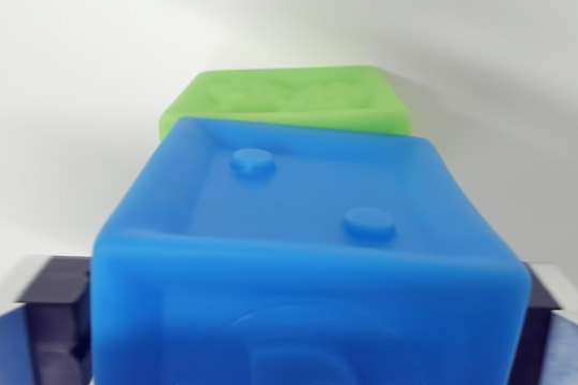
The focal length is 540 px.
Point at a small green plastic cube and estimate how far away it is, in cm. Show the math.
Position in the image: (338, 97)
Endpoints: (173, 103), (401, 100)
Apparent size = √((401 - 173)² + (103 - 100)²) = 228 px
True size ≈ 5.3 cm
Depth = focal length · true size / apparent size = 540 · 5.3 / 228 = 12.6 cm
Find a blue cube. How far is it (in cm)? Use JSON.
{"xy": [271, 255], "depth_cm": 7.0}
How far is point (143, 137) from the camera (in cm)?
16.9
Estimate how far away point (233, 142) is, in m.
0.105
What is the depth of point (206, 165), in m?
0.095
